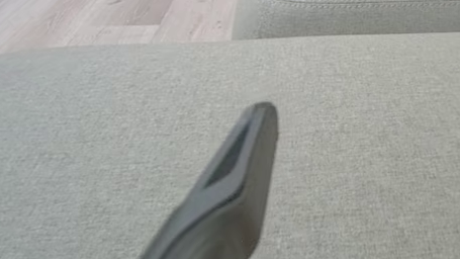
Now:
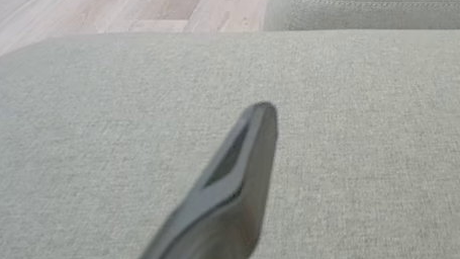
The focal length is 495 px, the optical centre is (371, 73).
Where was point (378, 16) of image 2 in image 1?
[353, 19]
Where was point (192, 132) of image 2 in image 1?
[137, 164]
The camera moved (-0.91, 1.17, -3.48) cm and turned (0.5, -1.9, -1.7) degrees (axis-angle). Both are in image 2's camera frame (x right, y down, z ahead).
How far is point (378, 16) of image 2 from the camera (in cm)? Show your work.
In image 1: (353, 19)
Lens distortion: small
Without the rotation = (353, 19) rotated by (-0.5, 1.9, 1.7) degrees = (371, 23)
Disparity in x = 371 - 378 = -7 px, too small to triangulate
Depth by eye ≈ 60.3 cm
